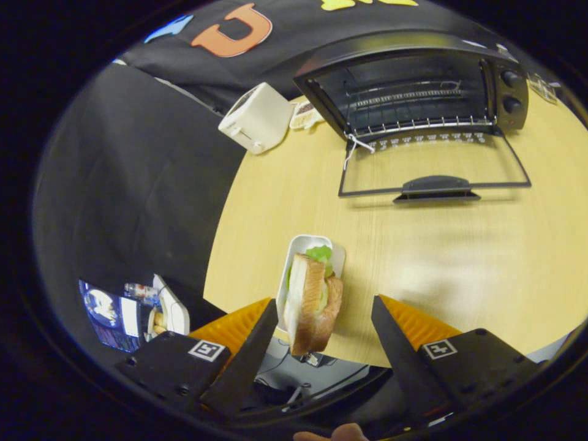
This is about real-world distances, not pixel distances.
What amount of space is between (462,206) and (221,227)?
0.543 meters

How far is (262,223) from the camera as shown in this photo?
0.416m

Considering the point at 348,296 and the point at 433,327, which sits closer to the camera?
the point at 433,327

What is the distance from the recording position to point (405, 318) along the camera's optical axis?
9.2 centimetres

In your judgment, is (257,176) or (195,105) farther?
(195,105)

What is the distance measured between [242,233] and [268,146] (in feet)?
0.861

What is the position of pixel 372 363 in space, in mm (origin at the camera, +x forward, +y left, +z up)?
(174, -92, -218)

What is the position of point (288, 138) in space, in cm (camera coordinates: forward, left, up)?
(48.0, 2.1, 24.7)

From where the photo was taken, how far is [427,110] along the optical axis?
230 millimetres

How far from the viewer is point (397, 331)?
0.080 meters

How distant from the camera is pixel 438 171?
218mm

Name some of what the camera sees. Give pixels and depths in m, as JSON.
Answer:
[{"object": "sandwich", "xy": [312, 307], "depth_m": 0.141}]

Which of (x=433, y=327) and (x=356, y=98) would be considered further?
(x=356, y=98)

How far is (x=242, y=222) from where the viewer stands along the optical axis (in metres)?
0.465

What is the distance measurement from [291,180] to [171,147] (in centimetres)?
68.3

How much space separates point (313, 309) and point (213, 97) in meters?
0.961

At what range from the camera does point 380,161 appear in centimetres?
28.8

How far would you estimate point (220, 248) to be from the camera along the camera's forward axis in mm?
487
